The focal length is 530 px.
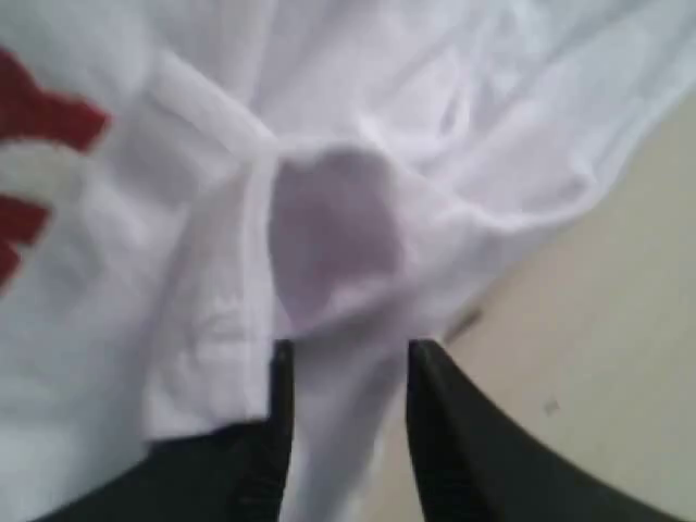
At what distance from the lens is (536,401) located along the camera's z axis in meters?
0.15

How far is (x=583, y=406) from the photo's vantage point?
0.500 feet

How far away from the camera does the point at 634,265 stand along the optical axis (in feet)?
0.49

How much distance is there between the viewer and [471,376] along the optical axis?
153mm

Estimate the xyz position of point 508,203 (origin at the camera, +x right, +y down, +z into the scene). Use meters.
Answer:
(0.044, -0.009, 0.147)

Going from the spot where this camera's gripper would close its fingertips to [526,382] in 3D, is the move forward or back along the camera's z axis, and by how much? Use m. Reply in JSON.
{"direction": "forward", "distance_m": 0.033}

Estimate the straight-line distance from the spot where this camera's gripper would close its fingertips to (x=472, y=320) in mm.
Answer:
48

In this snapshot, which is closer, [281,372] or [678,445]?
[281,372]

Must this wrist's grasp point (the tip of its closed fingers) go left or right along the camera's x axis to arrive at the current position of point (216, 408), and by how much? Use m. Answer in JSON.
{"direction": "left", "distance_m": 0.023}

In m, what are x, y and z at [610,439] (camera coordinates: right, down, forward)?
(0.075, 0.057, 0.152)

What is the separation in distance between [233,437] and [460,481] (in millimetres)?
32

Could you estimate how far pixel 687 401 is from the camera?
15.2 cm

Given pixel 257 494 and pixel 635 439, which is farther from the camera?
pixel 635 439

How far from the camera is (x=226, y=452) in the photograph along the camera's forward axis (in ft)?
0.24

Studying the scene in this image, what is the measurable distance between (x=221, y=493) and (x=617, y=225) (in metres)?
0.13

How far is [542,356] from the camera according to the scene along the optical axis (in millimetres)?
152

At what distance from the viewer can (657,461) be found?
5.99 inches

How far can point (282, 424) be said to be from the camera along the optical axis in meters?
0.10

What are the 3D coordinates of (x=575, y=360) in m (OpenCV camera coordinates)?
(0.065, 0.035, 0.152)

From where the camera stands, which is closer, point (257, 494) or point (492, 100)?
point (257, 494)

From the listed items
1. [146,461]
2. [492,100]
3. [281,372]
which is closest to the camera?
[146,461]

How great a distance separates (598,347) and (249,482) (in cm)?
11.5

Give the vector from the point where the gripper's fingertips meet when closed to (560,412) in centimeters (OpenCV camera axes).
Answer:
(5.9, 1.8, 3.3)

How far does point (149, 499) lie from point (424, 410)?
0.05 meters

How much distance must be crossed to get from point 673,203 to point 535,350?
5.5cm

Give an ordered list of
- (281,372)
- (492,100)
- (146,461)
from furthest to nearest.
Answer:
(492,100) → (281,372) → (146,461)
